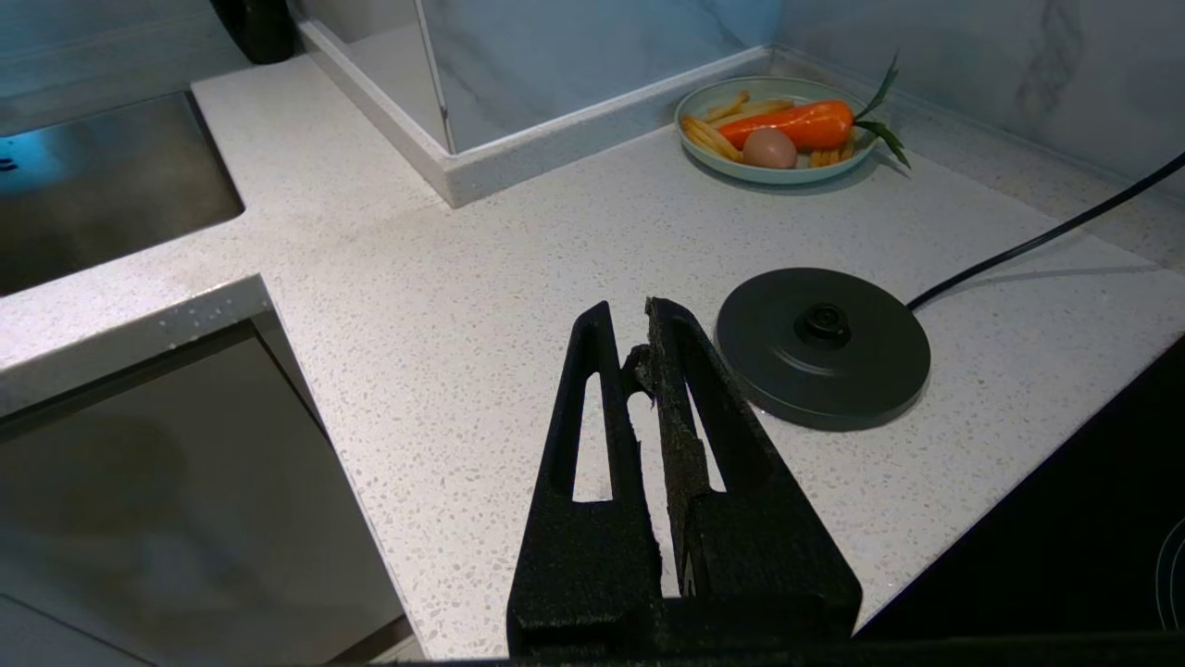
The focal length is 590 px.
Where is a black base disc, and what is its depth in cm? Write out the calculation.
Position in the image: (825, 346)
Endpoints: (718, 316), (926, 382)
Apparent size = √((926 - 718)² + (382 - 316)²) = 218 px
Physical size ≈ 13.3 cm
Distance = focal length × physical size / apparent size = 590 × 13.3 / 218 = 36.0 cm
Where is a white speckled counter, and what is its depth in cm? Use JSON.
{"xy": [444, 296], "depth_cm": 45.3}
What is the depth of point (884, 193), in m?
0.51
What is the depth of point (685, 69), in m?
0.61
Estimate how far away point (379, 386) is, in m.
0.40
